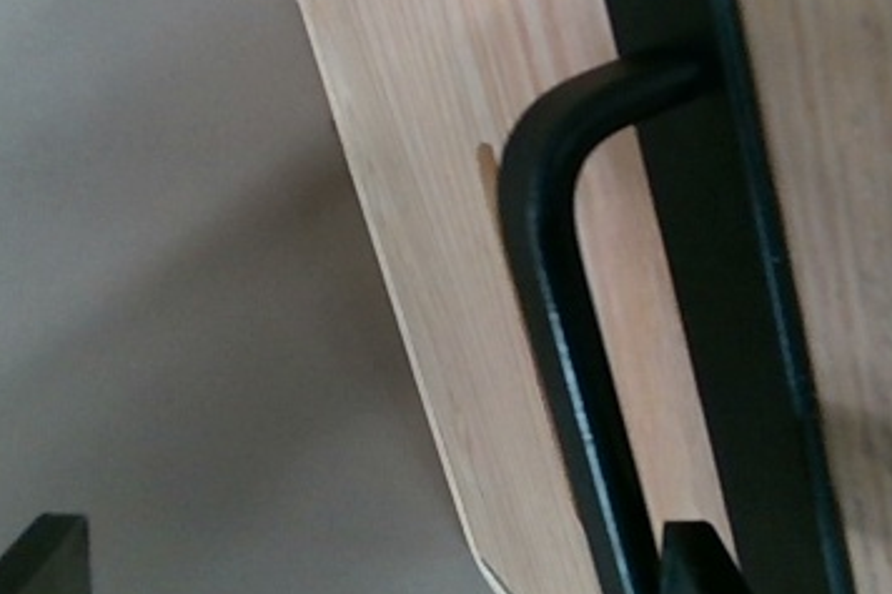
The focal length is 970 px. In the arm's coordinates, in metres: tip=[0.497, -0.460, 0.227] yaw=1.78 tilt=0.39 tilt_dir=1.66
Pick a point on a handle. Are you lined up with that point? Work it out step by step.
Handle: pixel (572, 387)
Spot straight below the gripper: (181, 202)
Offset right in the picture ≈ 0.023 m
Offset up in the picture ≈ 0.026 m, after correcting for the viewing angle (in raw pixels, the point is below the landing spot)
Picture right, in the arm's axes = (cos(yaw), sin(yaw)) = (cos(1.78), sin(1.78)) = (-0.208, 0.978)
Picture up, in the arm's axes = (-sin(yaw), cos(yaw)) = (-0.978, -0.208)
Move = offset right × picture right + offset up × picture up = 0.023 × (-0.208, 0.978) + 0.026 × (-0.978, -0.208) = (-0.030, 0.017) m
Target = tip + move = (0.497, -0.460) + (-0.030, 0.017) = (0.467, -0.443) m
Distance to move = √((-0.030)² + 0.017²) = 0.034 m
Lined up (within 0.02 m)? 0.034 ≥ 0.02, so no
